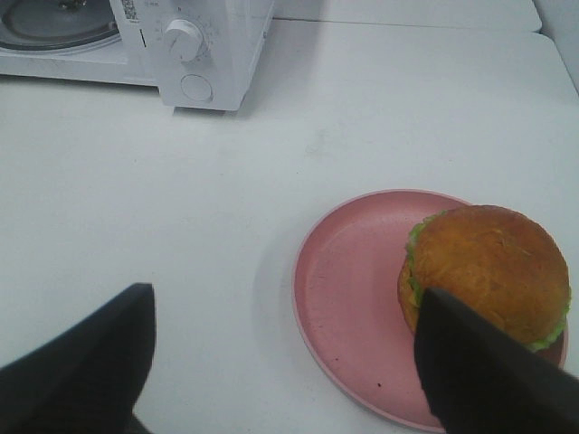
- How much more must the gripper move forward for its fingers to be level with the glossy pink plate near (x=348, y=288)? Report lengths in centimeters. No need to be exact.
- 23 centimeters
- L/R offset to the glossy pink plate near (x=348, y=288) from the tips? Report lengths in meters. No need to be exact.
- right 0.05 meters
